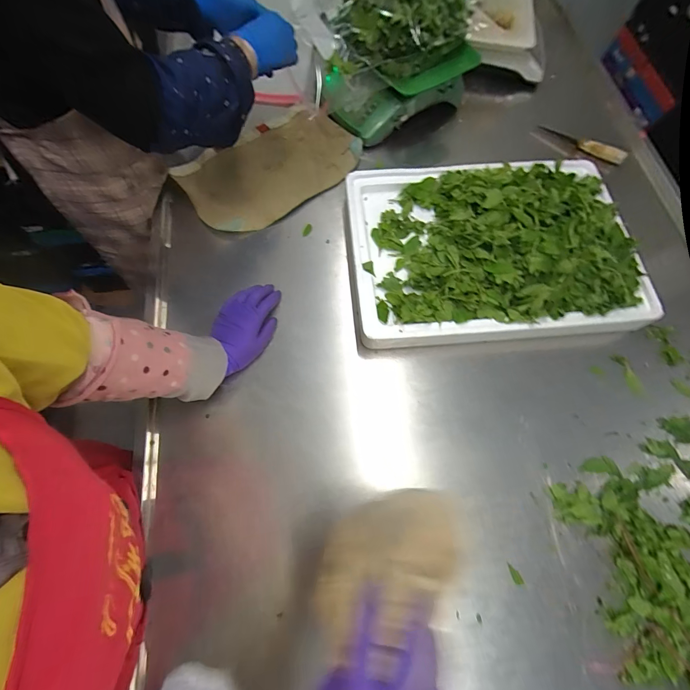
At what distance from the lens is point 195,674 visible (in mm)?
442

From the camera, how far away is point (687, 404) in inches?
22.82

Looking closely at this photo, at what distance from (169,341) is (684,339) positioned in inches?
33.71

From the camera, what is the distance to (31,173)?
0.543 m

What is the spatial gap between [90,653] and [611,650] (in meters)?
0.601

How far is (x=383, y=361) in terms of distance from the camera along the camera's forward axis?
2.006ft

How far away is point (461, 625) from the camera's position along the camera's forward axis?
473 mm

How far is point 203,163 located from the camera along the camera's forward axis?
74.7 cm

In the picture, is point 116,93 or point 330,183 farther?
point 330,183

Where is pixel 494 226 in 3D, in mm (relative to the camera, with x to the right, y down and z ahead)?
(257, -204, 599)

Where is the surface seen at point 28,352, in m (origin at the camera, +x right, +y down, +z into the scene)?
(-0.247, 0.006, 0.272)

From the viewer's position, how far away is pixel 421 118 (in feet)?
2.704

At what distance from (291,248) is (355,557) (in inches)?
21.72

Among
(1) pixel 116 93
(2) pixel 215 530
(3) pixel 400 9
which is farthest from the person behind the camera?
(3) pixel 400 9

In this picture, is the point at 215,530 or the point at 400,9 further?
the point at 400,9

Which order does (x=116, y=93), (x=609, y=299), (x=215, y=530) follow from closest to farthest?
1. (x=116, y=93)
2. (x=215, y=530)
3. (x=609, y=299)

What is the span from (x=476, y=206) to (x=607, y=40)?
1413mm

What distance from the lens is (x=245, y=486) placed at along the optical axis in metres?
0.533

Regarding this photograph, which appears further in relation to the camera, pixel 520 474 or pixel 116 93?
pixel 520 474

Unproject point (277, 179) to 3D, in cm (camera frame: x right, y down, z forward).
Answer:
(-14.2, -34.6, 72.6)

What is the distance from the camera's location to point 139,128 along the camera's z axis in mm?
458

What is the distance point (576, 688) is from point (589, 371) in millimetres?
443

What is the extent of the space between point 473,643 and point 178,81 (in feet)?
2.794
